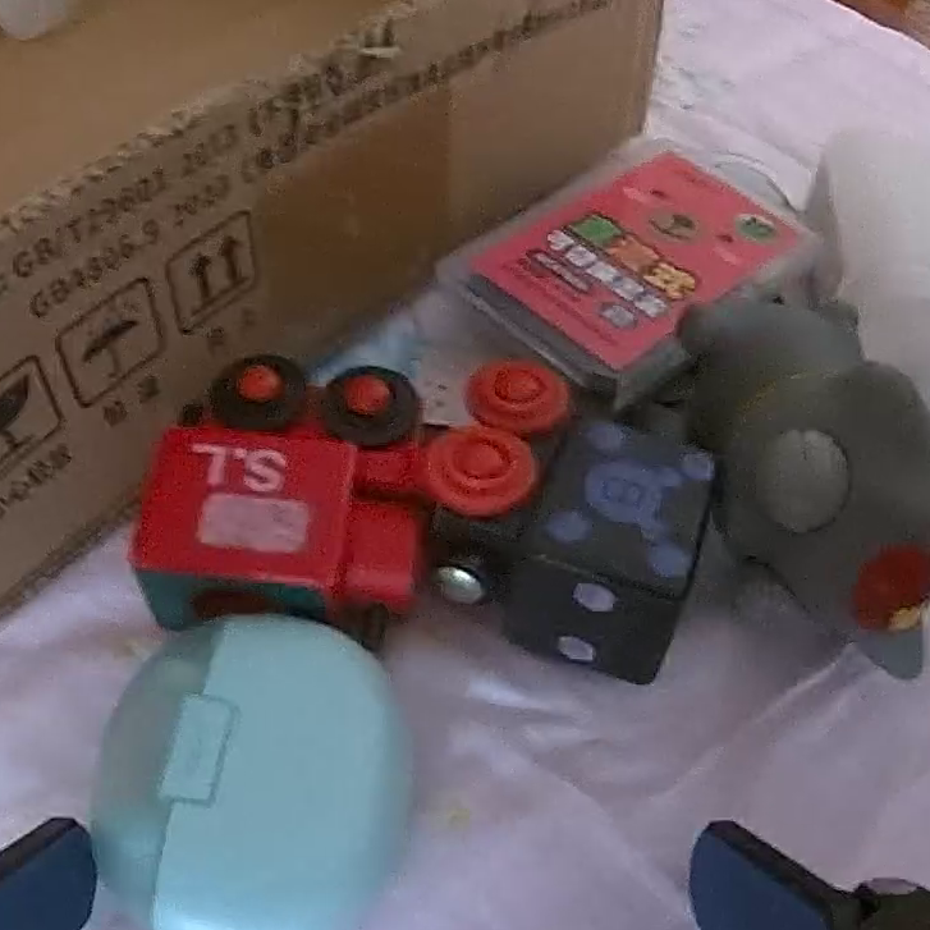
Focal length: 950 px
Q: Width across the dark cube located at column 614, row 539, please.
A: Something like 0.028m.
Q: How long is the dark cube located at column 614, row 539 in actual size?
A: Around 0.044m, longest side.
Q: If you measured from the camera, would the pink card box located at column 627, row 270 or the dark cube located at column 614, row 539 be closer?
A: The nearer one is the dark cube.
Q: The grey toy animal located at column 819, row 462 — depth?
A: I'd estimate 0.142m.
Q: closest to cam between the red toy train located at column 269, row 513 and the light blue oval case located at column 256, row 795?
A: I'd say the light blue oval case.
